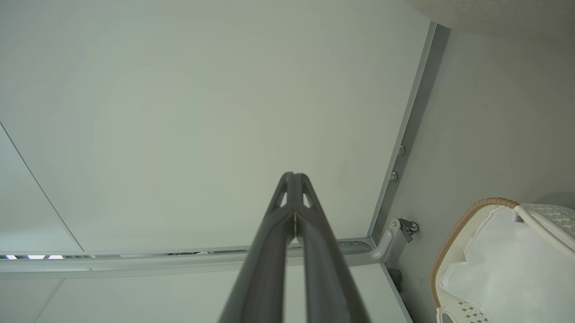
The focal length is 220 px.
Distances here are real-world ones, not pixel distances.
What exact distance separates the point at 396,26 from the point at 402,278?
0.852 metres

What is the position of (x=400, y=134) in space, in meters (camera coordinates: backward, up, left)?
(-0.708, 0.085, -0.363)

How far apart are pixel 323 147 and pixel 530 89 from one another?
47.9cm

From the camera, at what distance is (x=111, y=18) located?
486mm

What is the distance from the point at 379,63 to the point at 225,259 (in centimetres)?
82.5

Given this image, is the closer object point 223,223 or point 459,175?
point 459,175

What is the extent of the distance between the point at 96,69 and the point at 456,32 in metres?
0.928

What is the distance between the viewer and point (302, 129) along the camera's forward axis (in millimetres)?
677

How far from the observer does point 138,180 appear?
69.6 centimetres

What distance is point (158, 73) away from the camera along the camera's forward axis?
1.824 feet

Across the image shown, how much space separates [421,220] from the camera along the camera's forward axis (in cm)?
71.5

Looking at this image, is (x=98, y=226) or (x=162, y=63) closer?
(x=162, y=63)

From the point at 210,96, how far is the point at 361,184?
0.585 m

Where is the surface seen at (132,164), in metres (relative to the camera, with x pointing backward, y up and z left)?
(-0.667, -0.013, 0.477)

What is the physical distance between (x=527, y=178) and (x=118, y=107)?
37.52 inches

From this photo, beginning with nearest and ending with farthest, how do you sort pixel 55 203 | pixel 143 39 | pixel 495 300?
pixel 495 300, pixel 143 39, pixel 55 203

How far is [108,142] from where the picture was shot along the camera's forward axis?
62.2 cm

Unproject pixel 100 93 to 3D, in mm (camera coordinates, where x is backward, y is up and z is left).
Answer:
(-558, 177, 491)

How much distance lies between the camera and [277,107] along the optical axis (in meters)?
0.635

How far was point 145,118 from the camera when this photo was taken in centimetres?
60.4

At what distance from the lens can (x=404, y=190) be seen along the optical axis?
806mm

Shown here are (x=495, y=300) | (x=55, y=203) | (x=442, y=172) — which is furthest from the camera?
(x=55, y=203)

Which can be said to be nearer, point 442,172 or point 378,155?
point 442,172
